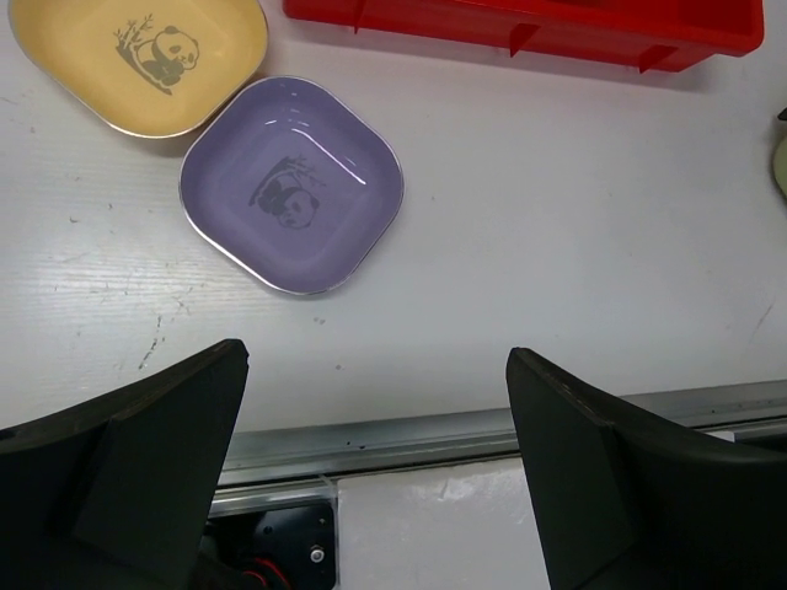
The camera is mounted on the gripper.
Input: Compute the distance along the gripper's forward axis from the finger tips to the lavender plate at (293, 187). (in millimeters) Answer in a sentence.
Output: The approach depth from the fingertips to the lavender plate at (293, 187) is about 229 millimeters.
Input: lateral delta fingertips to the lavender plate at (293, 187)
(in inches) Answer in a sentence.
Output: The off-center distance of the lavender plate at (293, 187) from the gripper centerline is 3.0 inches left.
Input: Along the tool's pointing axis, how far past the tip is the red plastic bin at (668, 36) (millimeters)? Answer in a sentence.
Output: The approach depth from the fingertips to the red plastic bin at (668, 36) is about 343 millimeters.
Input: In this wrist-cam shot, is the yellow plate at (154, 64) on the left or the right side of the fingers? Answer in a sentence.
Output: In this image, the yellow plate at (154, 64) sits on the gripper's left.
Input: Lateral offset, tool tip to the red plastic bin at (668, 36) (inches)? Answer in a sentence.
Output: Measured left/right from the fingertips, the red plastic bin at (668, 36) sits 9.1 inches right.
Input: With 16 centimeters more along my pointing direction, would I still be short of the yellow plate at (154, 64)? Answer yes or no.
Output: Yes
